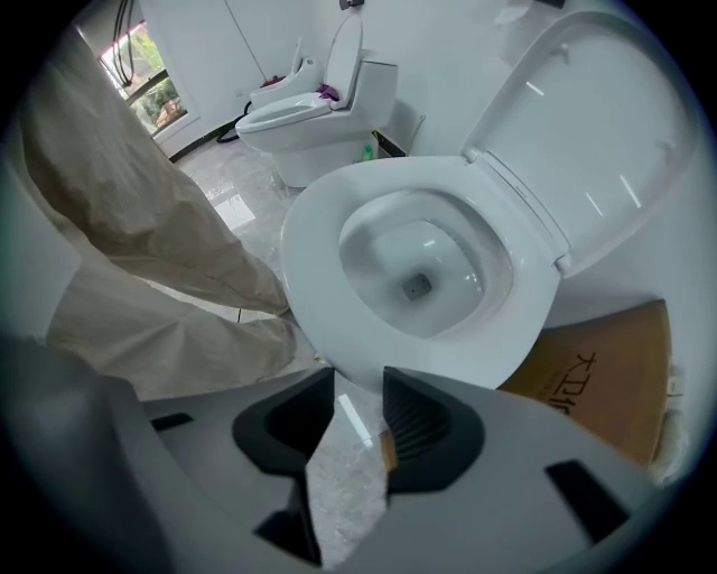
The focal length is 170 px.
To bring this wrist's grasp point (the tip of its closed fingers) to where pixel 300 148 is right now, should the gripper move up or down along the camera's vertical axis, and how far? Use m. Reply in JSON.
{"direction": "up", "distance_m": 0.690}

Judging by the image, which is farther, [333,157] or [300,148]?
[333,157]

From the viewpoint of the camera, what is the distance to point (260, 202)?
0.856 meters

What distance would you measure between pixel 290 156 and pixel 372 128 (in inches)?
16.50

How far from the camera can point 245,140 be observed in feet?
1.727

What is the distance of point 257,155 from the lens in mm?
1041

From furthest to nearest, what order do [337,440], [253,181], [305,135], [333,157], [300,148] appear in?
1. [253,181]
2. [333,157]
3. [300,148]
4. [305,135]
5. [337,440]

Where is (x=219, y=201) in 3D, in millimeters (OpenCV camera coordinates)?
(-932, -552, 887)

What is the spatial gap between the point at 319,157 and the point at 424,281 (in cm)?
78.2

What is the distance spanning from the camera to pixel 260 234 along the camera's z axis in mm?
777

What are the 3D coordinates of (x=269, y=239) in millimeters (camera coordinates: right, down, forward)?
(-432, -215, 767)

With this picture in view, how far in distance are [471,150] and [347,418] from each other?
0.911 m

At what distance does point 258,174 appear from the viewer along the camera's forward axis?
0.950 meters

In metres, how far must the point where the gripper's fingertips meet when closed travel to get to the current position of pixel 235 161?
1.720

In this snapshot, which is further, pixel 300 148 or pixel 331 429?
pixel 300 148

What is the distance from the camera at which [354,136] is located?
659 mm

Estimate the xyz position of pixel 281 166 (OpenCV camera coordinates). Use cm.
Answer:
(-40.5, -62.6, 75.9)

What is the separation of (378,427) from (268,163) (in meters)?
1.648

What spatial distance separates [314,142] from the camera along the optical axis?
64.0 centimetres

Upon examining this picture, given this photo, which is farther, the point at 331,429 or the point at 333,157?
the point at 333,157

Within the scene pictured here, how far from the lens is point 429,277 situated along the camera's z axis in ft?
1.609

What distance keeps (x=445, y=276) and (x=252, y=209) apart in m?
1.026

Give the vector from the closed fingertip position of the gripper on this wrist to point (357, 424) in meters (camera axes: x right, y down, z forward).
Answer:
(0.011, 0.470, 0.410)

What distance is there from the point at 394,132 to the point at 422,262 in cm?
96.5

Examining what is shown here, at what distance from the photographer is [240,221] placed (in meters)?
0.813

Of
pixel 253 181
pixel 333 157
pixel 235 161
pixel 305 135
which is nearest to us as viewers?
pixel 305 135
